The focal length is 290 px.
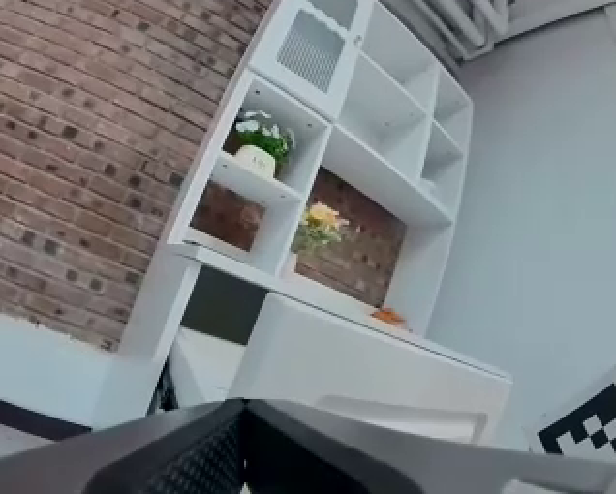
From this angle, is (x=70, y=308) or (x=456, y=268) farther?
(x=456, y=268)

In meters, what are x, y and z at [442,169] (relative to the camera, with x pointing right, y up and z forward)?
(0.631, 0.357, 1.335)

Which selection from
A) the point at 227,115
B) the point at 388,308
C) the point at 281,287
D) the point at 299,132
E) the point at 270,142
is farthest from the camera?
the point at 388,308

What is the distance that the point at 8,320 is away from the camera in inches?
23.34

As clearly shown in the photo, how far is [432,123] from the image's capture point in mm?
1146

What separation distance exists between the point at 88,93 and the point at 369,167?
987 millimetres

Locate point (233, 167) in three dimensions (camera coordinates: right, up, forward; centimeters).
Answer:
(-18.5, 20.6, 71.7)

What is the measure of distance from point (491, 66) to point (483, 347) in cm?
176.6

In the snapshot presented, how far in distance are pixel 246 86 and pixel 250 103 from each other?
4.36 inches

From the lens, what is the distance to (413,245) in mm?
1349

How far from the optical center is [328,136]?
84.2 cm

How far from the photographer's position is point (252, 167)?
710 mm

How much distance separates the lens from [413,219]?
1.344m

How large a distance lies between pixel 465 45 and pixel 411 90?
0.893 m

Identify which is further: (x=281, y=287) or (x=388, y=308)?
(x=388, y=308)

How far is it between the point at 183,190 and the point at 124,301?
1.380 feet

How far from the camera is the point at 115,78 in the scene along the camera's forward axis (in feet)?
2.490

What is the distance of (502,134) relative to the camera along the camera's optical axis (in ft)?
4.995

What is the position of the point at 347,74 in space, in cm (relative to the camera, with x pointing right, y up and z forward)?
(14.2, 54.4, 87.4)

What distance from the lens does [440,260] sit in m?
1.208

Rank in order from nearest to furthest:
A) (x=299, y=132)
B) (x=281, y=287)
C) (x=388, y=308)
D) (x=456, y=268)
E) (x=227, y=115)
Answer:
(x=281, y=287), (x=227, y=115), (x=299, y=132), (x=388, y=308), (x=456, y=268)

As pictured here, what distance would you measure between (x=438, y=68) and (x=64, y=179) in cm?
153.8
